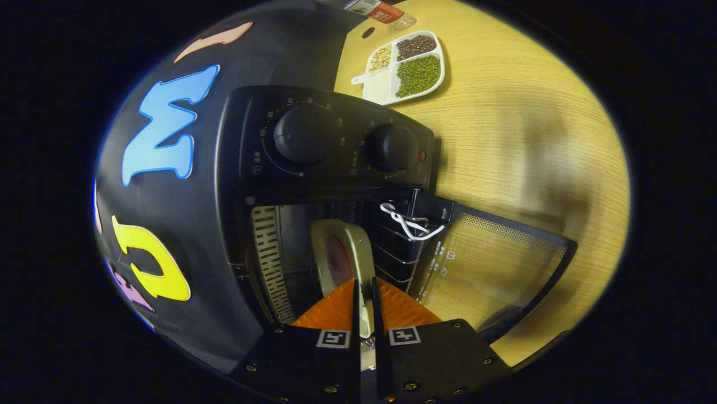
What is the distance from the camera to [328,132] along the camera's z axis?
88 millimetres

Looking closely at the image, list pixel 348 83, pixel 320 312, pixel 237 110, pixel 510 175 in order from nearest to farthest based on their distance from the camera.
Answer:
pixel 237 110 < pixel 320 312 < pixel 510 175 < pixel 348 83

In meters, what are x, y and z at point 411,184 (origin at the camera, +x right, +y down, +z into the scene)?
(0.046, -0.023, 0.155)

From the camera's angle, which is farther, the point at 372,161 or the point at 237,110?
the point at 372,161

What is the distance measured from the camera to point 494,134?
0.118m

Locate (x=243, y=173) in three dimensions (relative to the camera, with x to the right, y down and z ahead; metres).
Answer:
(-0.059, -0.019, 0.076)

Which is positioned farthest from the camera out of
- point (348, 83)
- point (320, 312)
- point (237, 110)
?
point (348, 83)

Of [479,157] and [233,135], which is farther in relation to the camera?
[479,157]

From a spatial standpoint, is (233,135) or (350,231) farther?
(350,231)

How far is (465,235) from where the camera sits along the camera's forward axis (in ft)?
0.518

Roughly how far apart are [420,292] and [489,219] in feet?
0.450

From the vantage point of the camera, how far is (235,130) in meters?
0.066

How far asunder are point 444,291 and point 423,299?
3.8 cm

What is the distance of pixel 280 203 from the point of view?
94mm

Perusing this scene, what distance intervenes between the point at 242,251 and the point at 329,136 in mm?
90

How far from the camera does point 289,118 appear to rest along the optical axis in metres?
0.075

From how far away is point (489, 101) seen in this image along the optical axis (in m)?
0.109

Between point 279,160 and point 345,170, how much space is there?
0.141 ft

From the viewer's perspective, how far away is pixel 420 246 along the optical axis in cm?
14.3

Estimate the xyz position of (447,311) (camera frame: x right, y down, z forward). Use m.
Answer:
(0.108, 0.145, 0.164)

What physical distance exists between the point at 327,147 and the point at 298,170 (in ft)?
0.071

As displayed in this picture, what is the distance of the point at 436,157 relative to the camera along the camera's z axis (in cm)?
17.9

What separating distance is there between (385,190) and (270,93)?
0.111 metres
